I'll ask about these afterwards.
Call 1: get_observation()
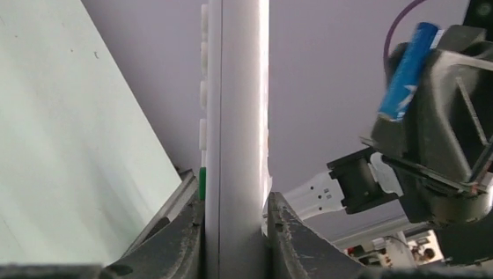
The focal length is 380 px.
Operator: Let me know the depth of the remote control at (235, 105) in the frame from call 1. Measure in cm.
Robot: about 10.4 cm
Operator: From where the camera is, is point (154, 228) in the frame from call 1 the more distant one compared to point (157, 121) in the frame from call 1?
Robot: no
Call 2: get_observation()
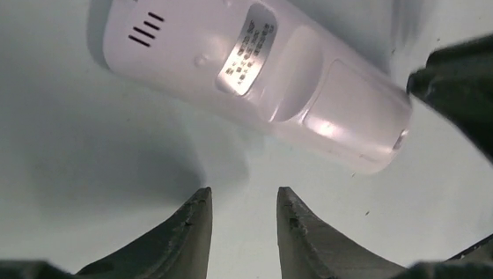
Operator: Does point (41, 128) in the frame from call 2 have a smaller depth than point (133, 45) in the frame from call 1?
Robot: yes
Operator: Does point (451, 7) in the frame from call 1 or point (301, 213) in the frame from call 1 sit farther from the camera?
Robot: point (451, 7) in the frame from call 1
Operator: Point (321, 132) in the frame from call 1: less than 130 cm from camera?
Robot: yes
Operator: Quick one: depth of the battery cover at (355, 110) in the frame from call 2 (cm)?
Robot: about 14.8 cm
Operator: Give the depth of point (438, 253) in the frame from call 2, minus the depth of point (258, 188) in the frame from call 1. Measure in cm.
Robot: 19.1 cm
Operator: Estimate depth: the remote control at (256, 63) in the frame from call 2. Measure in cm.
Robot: about 11.8 cm
